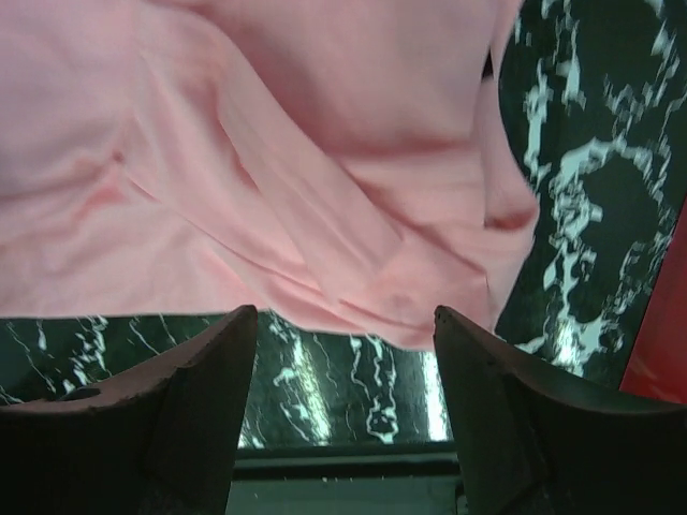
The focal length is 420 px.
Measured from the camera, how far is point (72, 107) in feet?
0.68

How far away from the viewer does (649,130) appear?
0.20 metres

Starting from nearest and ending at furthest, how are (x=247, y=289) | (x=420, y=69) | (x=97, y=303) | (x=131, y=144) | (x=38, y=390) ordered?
(x=420, y=69) < (x=131, y=144) < (x=247, y=289) < (x=97, y=303) < (x=38, y=390)

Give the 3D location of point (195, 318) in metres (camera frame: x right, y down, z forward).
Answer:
(-0.101, 0.037, 0.278)

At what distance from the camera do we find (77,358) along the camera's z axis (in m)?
0.31

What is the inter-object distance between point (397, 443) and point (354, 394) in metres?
0.06

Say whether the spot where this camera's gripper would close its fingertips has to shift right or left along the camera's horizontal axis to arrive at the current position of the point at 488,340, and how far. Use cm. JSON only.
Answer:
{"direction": "right", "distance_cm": 3.8}

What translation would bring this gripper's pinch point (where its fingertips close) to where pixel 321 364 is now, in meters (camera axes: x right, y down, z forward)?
(-0.016, 0.051, 0.141)

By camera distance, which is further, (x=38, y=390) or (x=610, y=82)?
(x=38, y=390)

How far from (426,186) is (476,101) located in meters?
0.04

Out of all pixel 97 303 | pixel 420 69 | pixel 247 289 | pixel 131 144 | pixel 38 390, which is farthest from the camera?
pixel 38 390

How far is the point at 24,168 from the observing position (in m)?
0.23

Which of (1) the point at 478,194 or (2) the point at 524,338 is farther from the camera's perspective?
(2) the point at 524,338

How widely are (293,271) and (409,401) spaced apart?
0.459 ft

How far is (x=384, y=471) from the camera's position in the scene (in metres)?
0.35

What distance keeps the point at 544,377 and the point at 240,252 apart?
179mm

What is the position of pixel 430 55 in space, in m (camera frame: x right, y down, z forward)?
(0.036, -0.090, 0.182)

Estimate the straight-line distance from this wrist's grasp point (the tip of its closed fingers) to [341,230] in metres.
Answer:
0.07

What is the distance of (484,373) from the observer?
94 mm

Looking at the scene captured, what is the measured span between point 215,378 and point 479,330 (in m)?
0.07

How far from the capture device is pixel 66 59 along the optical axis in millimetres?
199

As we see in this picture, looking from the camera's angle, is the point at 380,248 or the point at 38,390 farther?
the point at 38,390

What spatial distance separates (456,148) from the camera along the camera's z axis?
0.647 ft

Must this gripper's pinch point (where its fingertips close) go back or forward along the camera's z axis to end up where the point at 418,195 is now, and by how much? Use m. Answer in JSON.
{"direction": "forward", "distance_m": 0.059}

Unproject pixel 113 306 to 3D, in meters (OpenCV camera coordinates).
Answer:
(-0.152, 0.029, 0.270)

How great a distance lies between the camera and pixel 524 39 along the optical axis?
0.604 ft

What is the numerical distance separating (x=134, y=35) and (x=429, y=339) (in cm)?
21.7
